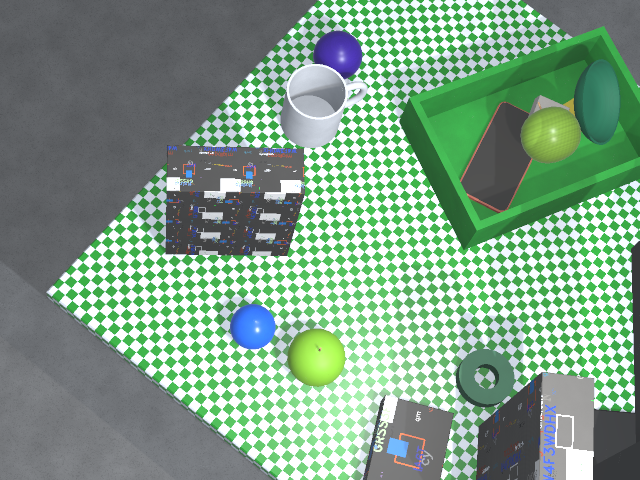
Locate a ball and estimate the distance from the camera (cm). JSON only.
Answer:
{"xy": [252, 326], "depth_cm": 155.9}

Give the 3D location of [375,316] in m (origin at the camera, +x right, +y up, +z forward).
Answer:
(0.071, -0.098, 1.641)

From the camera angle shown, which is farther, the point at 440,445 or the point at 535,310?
the point at 535,310

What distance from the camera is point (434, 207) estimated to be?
1.70 meters

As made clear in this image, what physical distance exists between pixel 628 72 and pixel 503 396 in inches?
18.76

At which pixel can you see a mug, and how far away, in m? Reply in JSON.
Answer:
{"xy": [316, 100], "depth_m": 1.731}

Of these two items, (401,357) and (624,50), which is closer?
(401,357)

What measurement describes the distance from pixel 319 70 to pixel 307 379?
1.333 feet

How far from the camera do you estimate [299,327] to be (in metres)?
1.62

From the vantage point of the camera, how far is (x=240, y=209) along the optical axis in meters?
1.49

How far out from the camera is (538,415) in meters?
1.33

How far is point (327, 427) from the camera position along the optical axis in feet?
5.20

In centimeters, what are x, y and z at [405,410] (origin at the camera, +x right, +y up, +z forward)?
(10.5, -20.9, 156.4)

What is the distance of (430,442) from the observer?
5.099ft

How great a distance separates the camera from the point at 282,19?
251.5 cm

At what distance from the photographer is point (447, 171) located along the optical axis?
163.9cm

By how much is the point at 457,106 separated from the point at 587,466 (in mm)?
612

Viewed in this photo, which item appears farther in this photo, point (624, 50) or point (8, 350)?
point (624, 50)

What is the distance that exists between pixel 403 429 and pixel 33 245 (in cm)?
99.1
